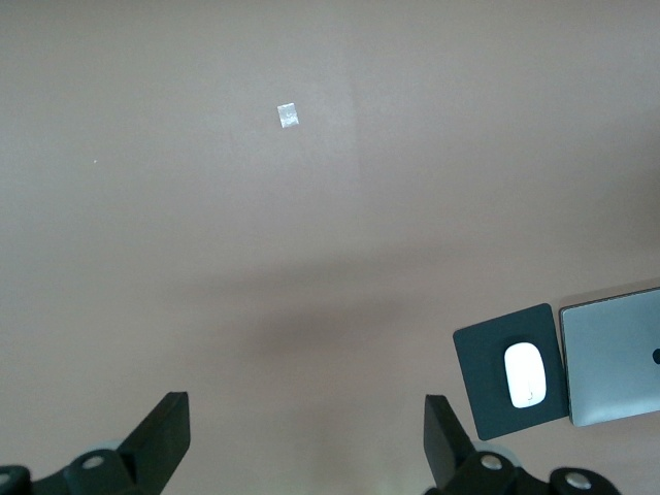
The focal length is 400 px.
- the spot at (583, 454) distance from lens (millimetres): 678
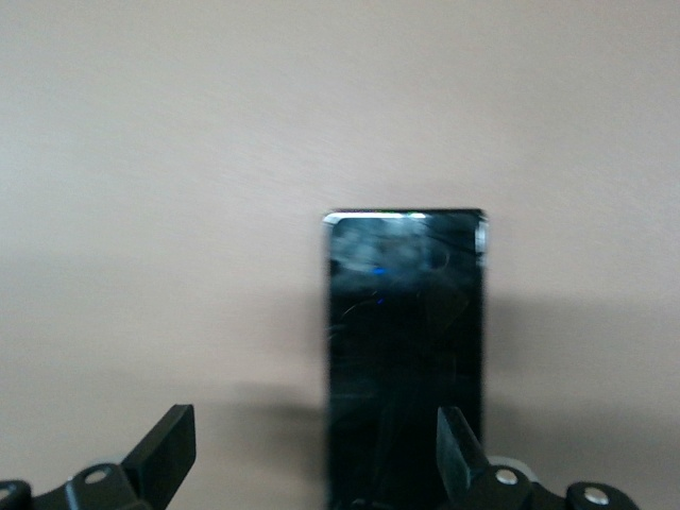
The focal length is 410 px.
- the spot at (168, 198) distance from lens (millimetres): 202
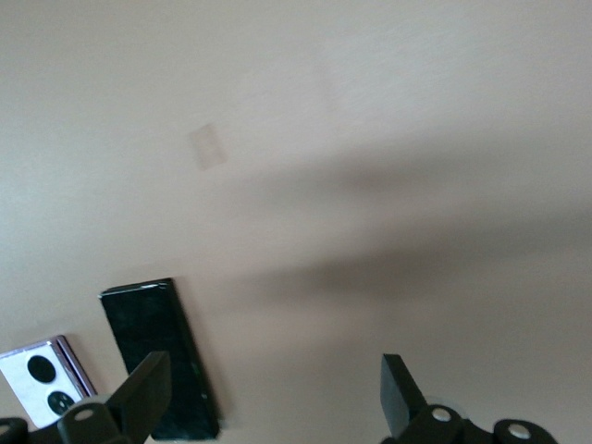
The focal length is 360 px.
- the spot at (43, 202) distance from lens (millimetres): 307
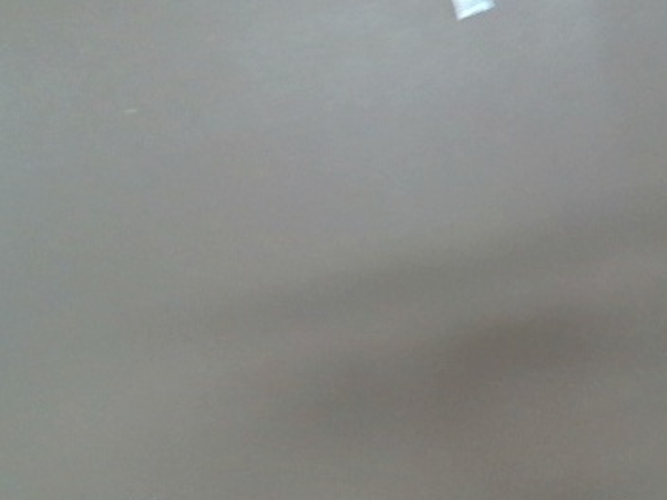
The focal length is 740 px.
- the spot at (252, 95) distance from lens (millimetres): 587
